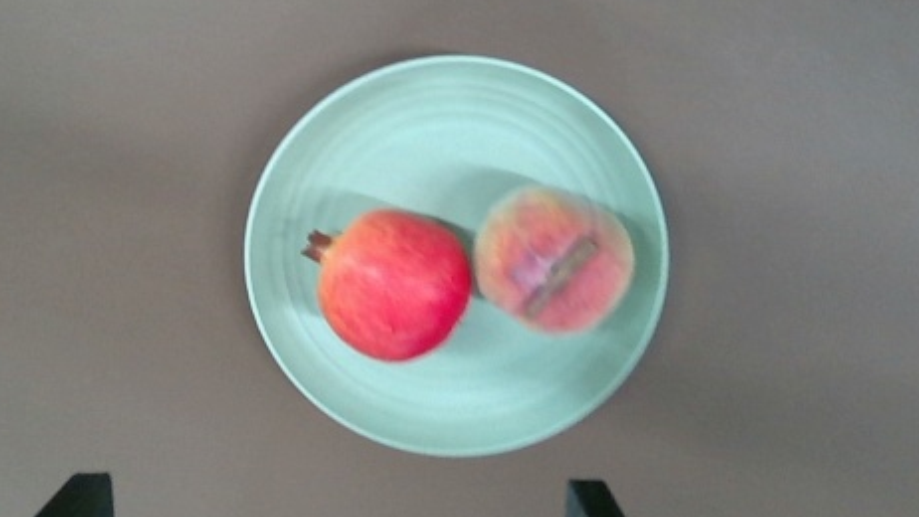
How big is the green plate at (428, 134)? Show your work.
Real span ≈ 22.5 cm
Edge pixels: (245, 256), (667, 256)
Span in the image = 667 - 245 = 422 px
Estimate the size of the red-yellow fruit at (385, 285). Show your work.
Real span ≈ 7.5 cm
Edge pixels: (322, 304), (469, 262)
Span in the image = sqrt((469 - 322)^2 + (304 - 262)^2) = 153 px
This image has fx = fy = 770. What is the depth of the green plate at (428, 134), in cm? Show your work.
Distance = focal length * real span / span in the image = 770 * 22.5 / 422 = 41.1 cm
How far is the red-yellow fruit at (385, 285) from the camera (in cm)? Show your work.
Distance = focal length * real span / span in the image = 770 * 7.5 / 153 = 37.7 cm
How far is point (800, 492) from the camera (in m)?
0.454
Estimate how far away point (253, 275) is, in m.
0.421
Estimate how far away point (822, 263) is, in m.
0.421
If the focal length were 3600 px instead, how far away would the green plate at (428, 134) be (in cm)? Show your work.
Distance = focal length * real span / span in the image = 3600 * 22.5 / 422 = 191.9 cm
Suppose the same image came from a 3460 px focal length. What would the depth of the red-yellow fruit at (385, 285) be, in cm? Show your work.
Distance = focal length * real span / span in the image = 3460 * 7.5 / 153 = 169.6 cm
